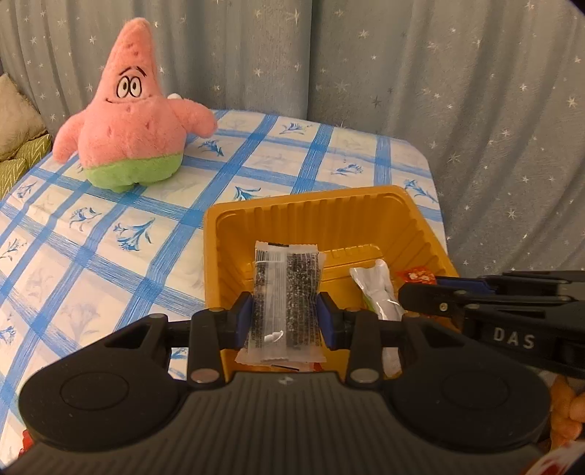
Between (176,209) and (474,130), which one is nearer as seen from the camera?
(176,209)

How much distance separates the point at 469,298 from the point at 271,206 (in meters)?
0.19

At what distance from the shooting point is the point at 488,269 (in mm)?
718

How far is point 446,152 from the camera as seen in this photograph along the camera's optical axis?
0.55 m

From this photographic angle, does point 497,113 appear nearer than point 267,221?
No

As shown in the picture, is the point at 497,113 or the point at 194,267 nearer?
the point at 194,267

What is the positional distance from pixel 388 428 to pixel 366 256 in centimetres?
27.0

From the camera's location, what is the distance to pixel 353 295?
27.0cm

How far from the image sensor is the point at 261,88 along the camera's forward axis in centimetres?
51.3

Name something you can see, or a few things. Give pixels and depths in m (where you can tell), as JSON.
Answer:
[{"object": "crinkly clear film packet", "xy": [285, 292]}, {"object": "fuzzy plush toy", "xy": [128, 124], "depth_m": 0.279}, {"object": "glossy ribbed plastic tray", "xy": [424, 234], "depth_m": 0.243}, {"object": "printed cloth tablecloth", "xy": [110, 249], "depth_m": 0.295}]

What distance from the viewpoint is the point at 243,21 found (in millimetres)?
432

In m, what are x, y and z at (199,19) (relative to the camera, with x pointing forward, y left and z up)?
(0.494, 0.209, 0.519)

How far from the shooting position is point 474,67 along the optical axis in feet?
1.19

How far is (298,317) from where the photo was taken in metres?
0.14

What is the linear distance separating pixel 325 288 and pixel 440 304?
0.14m

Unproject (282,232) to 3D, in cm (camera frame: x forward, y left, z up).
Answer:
(27.8, 0.3, -0.1)

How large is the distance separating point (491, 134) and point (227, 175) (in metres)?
0.61

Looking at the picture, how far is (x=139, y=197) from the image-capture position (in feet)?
1.17
